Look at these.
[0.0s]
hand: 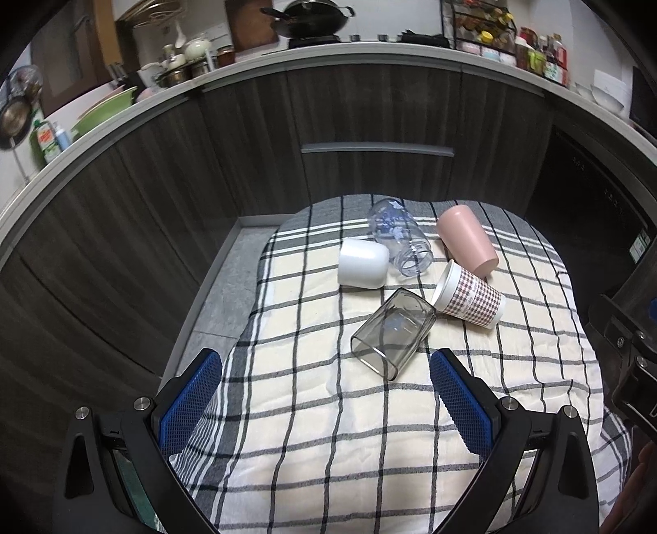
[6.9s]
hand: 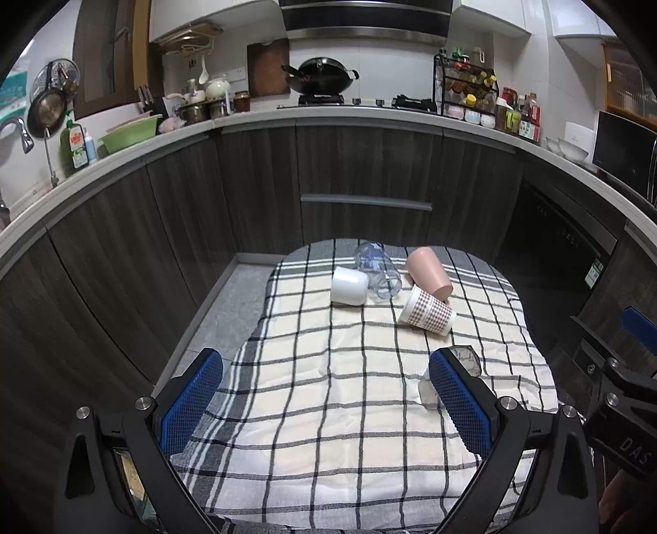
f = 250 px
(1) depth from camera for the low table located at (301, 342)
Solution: around 42.4 cm
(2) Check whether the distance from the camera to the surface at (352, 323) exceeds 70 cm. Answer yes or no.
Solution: no
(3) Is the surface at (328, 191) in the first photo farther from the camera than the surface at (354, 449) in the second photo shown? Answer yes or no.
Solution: yes
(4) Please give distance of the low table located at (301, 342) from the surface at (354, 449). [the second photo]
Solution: around 20.3 cm
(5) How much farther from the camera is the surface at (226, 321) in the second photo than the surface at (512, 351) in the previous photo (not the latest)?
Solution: 81.1 cm
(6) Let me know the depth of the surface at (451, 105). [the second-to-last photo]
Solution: around 64.8 cm
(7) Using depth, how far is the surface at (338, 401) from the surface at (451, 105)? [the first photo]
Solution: around 93.7 cm
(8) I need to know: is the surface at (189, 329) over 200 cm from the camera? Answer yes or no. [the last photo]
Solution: no
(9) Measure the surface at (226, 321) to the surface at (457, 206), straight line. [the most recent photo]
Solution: around 117.3 cm
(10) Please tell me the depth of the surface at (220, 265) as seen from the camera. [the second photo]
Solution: around 118.5 cm
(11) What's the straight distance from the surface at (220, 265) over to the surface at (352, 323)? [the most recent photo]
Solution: around 93.7 cm
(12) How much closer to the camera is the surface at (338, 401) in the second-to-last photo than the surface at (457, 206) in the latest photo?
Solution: 72.9 cm
